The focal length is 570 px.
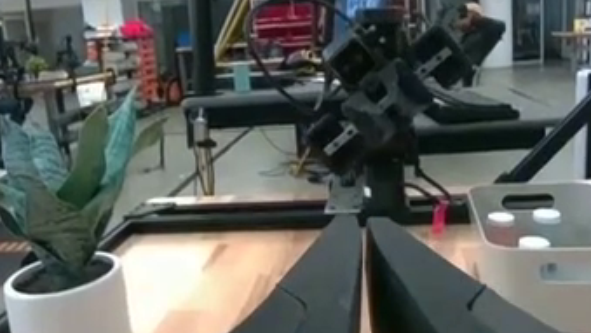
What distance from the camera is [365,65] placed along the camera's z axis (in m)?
0.552

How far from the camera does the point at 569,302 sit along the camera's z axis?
0.401 metres

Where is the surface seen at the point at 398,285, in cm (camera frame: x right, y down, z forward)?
(1.4, 1.6, 7.9)

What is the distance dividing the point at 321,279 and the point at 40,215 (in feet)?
1.406

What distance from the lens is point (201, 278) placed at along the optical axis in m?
0.527

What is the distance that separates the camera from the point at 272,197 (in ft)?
2.280

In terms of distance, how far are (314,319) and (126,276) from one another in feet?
1.689

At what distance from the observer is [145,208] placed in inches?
27.78

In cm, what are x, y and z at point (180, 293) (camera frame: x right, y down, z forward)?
(-10.0, 11.1, 50.3)

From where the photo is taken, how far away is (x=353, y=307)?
0.070 metres

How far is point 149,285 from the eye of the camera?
523 mm

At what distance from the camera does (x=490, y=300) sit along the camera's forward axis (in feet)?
0.232

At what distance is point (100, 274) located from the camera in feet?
1.559

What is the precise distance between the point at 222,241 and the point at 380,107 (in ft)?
0.704

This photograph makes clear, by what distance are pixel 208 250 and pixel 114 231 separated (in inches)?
5.26

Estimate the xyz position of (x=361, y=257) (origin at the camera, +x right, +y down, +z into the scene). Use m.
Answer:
(0.010, 0.014, 0.088)
